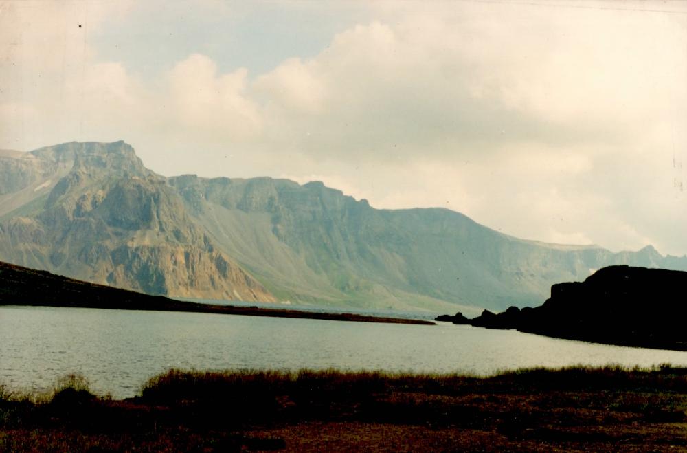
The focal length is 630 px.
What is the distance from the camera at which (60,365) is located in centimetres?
5400

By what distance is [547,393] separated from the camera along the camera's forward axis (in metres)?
41.6

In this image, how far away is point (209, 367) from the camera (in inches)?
2298

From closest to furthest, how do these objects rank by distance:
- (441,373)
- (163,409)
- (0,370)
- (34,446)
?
(34,446) < (163,409) < (0,370) < (441,373)

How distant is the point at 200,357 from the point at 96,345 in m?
17.1

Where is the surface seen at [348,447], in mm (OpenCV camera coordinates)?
(196, 8377, 23891)

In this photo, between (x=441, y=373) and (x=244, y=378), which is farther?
(x=441, y=373)

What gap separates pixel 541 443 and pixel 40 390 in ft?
99.9

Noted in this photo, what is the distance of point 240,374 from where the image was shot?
1710 inches

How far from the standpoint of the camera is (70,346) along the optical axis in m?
73.6

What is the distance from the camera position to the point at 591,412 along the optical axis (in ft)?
110

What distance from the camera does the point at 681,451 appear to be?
912 inches

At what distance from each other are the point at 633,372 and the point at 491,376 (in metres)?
14.0

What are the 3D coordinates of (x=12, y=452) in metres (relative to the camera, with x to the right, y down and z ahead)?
(-10.90, 7.43, 20.67)

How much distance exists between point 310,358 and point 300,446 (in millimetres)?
51272

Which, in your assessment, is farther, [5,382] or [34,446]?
[5,382]

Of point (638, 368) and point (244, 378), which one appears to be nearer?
point (244, 378)

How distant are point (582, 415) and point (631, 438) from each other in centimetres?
651

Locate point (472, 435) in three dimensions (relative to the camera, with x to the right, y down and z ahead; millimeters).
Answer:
(5457, 8847, 26641)

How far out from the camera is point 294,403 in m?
34.3

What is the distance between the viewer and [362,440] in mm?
25344

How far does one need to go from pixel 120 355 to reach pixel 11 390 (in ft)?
88.6

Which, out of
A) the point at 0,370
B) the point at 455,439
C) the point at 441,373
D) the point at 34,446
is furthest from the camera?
the point at 441,373
